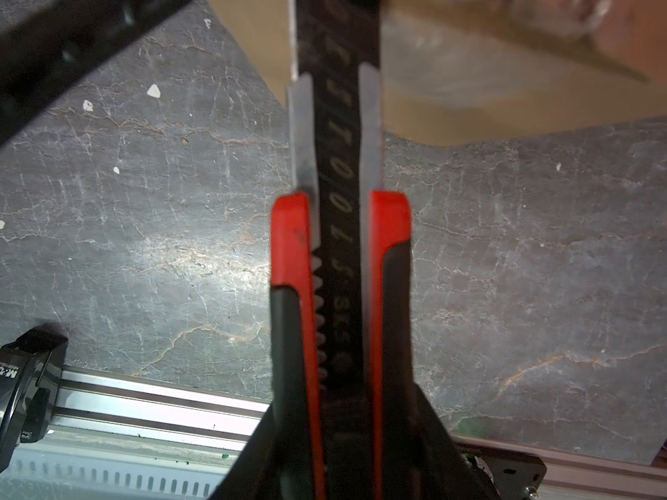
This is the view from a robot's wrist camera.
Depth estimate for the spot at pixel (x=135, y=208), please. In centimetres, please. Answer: 22.8 centimetres.
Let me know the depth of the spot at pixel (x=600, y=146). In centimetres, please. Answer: 22.8 centimetres or so.
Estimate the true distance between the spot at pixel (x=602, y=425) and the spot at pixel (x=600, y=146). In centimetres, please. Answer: I'd say 29.3 centimetres.
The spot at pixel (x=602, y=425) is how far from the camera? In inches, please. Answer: 12.3 inches.
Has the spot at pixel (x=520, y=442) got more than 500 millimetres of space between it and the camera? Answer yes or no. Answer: No.
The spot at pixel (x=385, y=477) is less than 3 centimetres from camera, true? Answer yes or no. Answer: No.
